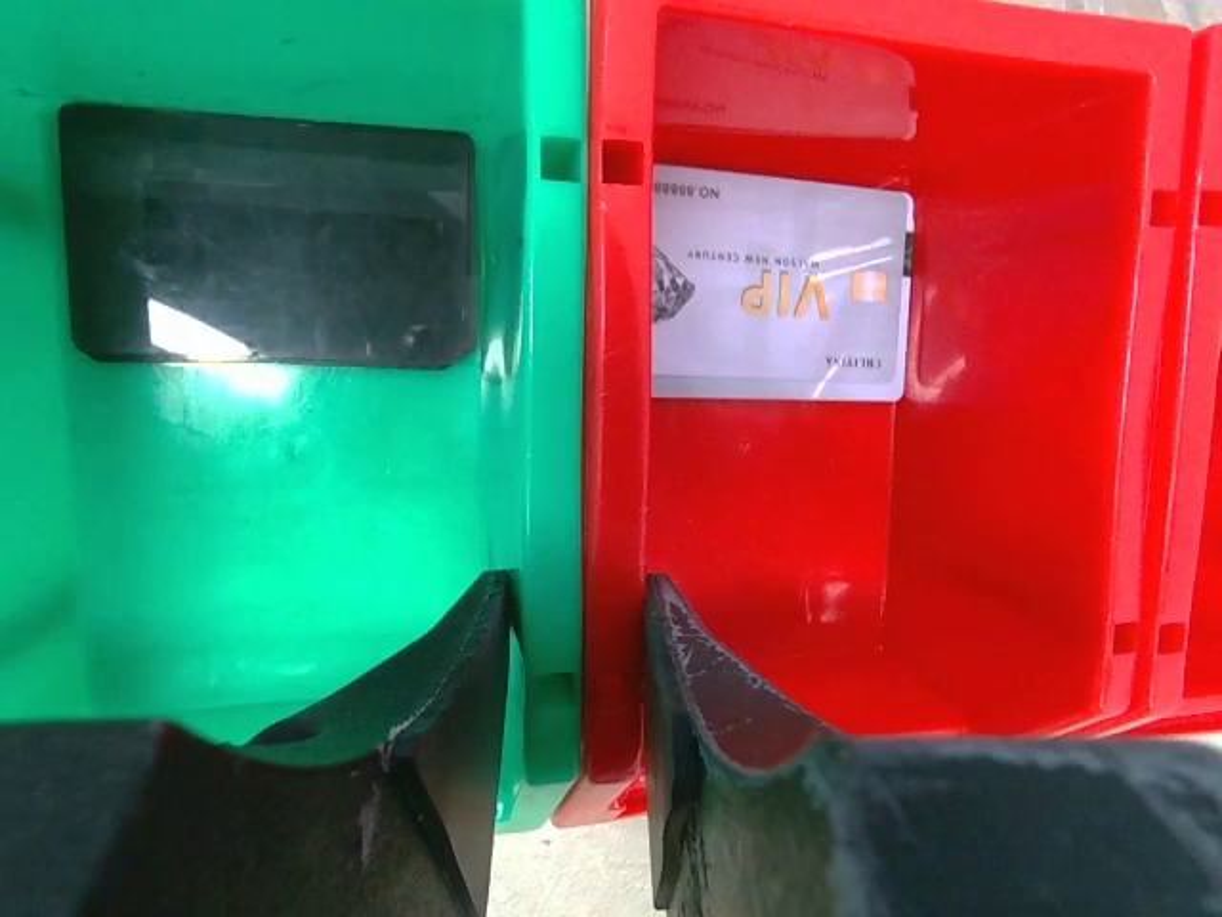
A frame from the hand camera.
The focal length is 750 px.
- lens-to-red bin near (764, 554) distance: 21.4 cm
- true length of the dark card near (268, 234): 9.1 cm
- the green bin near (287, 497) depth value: 18.7 cm
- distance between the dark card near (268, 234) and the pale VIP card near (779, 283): 12.8 cm
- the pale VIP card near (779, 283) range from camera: 19.7 cm
